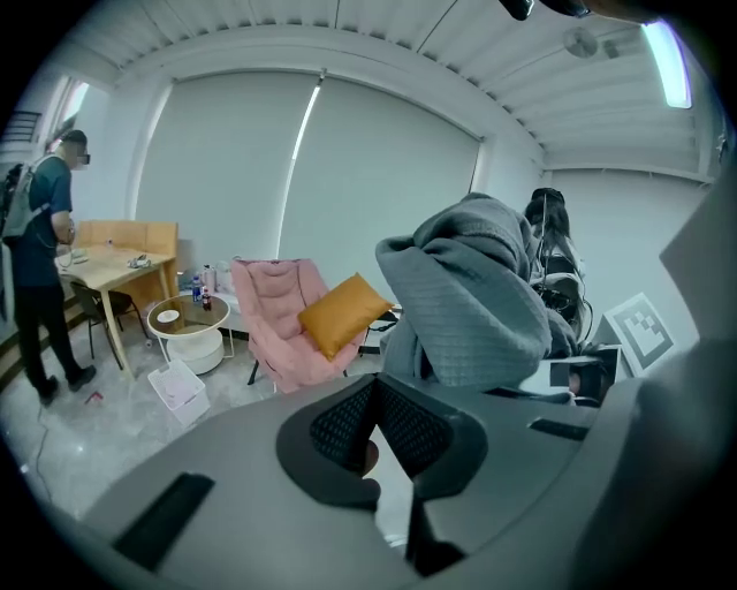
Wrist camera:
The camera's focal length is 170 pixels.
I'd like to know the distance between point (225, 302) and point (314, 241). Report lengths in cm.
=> Close to 91.4 cm.
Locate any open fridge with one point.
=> The camera can't see the open fridge from here.
